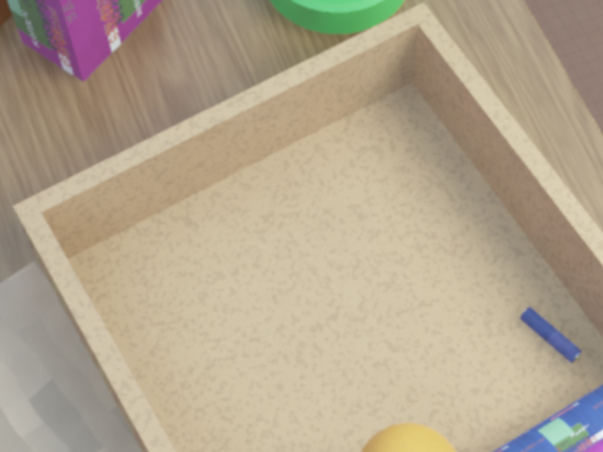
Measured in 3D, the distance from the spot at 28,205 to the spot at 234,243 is 14.2 cm.
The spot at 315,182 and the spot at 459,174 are 9.8 cm apart.
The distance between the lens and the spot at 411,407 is 85.3 cm.
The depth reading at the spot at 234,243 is 90.8 cm.
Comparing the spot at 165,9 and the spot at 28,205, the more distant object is the spot at 165,9.
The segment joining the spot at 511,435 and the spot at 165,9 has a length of 40.0 cm.
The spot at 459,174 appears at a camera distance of 92.8 cm.
